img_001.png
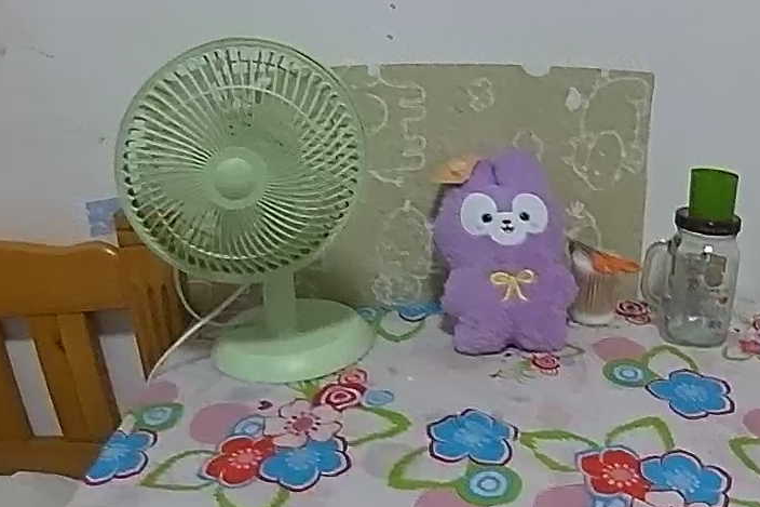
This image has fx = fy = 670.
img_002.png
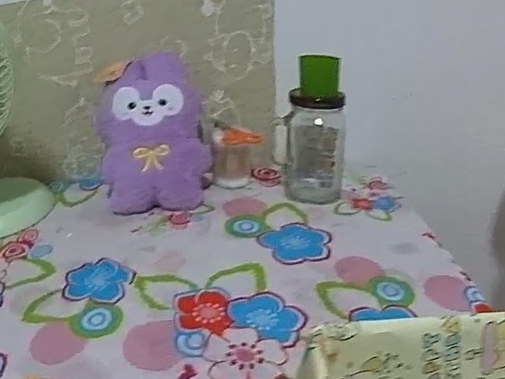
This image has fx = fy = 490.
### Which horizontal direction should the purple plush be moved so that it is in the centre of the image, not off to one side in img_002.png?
right

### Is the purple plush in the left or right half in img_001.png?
right

